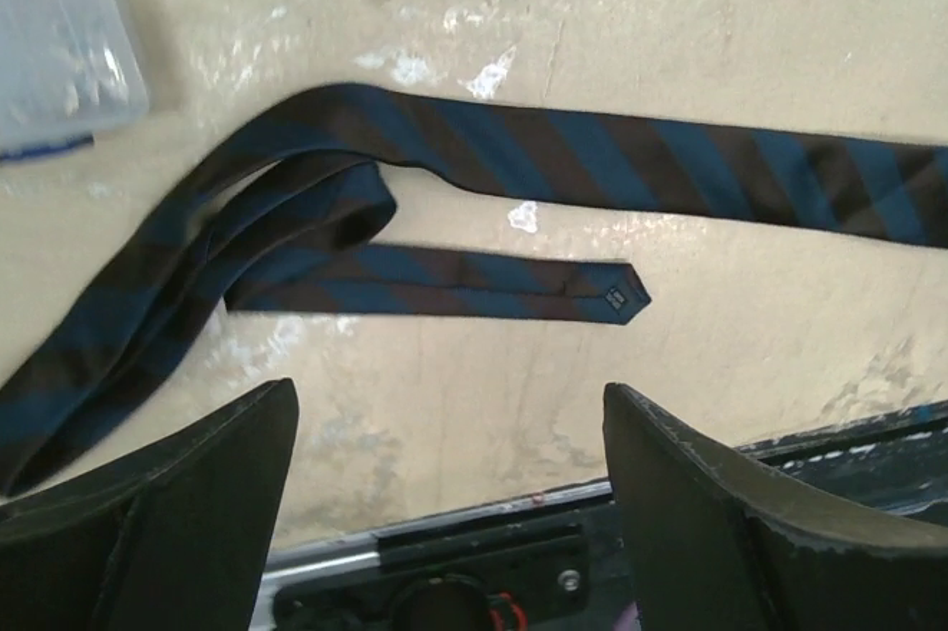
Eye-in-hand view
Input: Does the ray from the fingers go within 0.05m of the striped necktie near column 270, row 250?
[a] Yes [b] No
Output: [b]
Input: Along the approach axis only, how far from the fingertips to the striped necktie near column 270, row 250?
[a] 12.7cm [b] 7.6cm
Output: [a]
